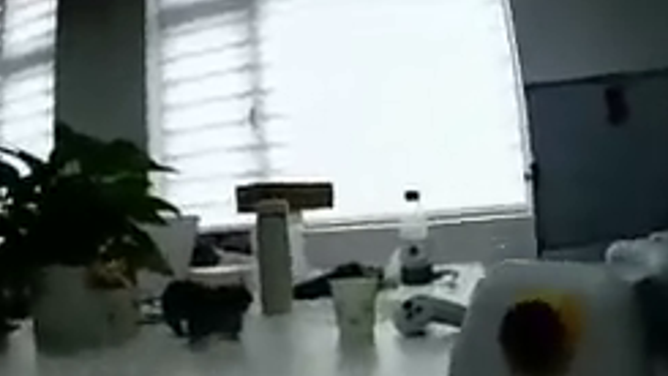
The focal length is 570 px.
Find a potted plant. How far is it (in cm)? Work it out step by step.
Pixel: (69, 213)
Opposite edges: (49, 155), (136, 328)
Size in the image = √((136 − 49)² + (328 − 155)²) = 194 px
Actual size ≈ 32.6 cm
Depth = focal length × actual size / size in the image = 570 × 32.6 / 194 = 95.8 cm
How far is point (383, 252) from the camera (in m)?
2.298
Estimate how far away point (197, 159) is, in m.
2.683
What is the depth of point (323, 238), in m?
2.394
